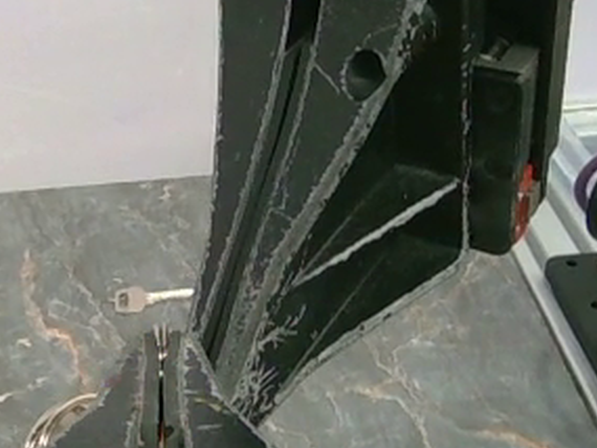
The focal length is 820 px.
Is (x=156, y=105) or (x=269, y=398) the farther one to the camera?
(x=156, y=105)

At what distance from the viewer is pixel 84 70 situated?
0.650m

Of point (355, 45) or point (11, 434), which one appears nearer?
point (355, 45)

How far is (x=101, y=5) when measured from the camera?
2.044 feet

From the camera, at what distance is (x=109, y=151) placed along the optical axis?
69.2 cm

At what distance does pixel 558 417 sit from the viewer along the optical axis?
0.451 m

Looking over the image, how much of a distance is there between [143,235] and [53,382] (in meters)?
0.150

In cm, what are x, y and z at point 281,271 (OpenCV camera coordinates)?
(-0.4, 0.9, 16.1)

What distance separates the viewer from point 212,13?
2.098 feet

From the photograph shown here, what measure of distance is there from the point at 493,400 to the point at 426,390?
1.38 inches

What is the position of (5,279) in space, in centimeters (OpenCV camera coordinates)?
(-20.6, 3.9, 55.4)

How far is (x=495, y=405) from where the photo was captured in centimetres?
45.8

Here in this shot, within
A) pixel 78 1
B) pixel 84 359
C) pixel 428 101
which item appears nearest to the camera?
pixel 428 101

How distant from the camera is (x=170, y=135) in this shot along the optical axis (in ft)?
2.264

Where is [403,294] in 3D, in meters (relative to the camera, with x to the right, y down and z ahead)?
(0.023, 0.016, 0.196)

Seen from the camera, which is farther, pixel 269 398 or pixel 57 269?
pixel 57 269

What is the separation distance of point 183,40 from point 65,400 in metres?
0.313

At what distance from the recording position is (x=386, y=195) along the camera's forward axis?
0.606ft

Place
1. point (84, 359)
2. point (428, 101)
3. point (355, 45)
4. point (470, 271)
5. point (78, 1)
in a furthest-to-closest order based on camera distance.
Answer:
point (78, 1)
point (470, 271)
point (84, 359)
point (428, 101)
point (355, 45)

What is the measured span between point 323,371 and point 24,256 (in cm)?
24.2

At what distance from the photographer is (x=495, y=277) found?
1.789 feet

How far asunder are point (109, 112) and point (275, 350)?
0.538 meters

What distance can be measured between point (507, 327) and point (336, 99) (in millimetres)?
379
